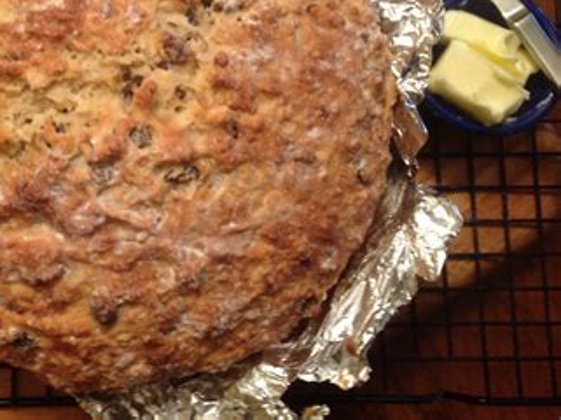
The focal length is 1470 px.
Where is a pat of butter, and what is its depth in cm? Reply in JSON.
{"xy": [476, 84], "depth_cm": 64.8}
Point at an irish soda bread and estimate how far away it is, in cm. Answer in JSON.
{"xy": [116, 105], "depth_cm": 56.9}
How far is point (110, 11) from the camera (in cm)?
56.7
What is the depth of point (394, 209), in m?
0.643
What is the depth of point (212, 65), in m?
0.571
